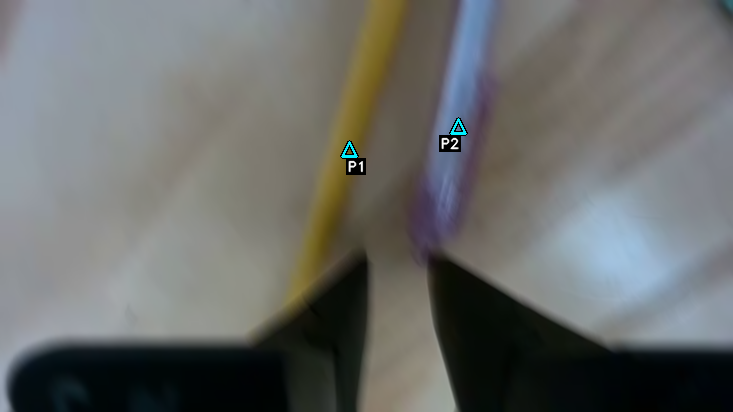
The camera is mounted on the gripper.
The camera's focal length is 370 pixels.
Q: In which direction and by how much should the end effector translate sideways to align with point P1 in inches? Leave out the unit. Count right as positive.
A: -0.6
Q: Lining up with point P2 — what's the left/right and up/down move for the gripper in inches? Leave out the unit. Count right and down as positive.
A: [+0.5, -1.7]
